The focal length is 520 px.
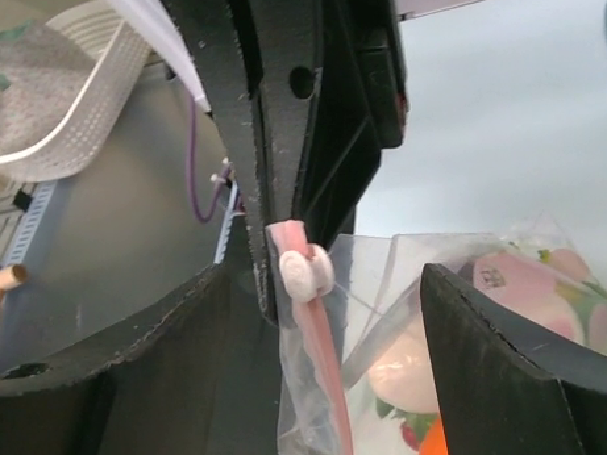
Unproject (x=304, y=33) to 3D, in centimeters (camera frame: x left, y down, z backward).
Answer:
(-0.1, -5.6, -14.9)

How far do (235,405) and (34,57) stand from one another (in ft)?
2.39

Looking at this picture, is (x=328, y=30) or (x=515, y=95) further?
(x=515, y=95)

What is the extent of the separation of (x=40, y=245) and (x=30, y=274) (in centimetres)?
5.2

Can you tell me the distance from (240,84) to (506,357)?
11.8 centimetres

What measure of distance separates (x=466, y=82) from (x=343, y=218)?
487 millimetres

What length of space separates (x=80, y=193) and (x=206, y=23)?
0.74 metres

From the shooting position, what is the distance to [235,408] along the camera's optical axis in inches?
19.56

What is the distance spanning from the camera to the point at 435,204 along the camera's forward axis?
53.8 cm

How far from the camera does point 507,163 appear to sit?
0.53 m

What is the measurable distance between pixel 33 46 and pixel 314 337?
36.80 inches

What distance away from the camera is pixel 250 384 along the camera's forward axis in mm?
504

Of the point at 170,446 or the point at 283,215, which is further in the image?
the point at 283,215

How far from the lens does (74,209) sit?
812mm

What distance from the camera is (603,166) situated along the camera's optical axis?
1.589 feet

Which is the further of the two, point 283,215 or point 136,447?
point 283,215

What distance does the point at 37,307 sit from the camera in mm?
713

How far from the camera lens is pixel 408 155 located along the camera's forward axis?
22.97 inches

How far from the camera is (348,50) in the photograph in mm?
167

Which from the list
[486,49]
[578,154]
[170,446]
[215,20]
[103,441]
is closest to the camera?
[103,441]

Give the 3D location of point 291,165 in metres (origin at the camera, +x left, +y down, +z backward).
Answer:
(0.003, -0.021, -0.170)

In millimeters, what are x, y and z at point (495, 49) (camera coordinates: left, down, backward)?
(-241, -223, -628)

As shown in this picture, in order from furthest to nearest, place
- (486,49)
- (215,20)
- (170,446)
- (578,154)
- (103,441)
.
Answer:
(486,49)
(578,154)
(215,20)
(170,446)
(103,441)
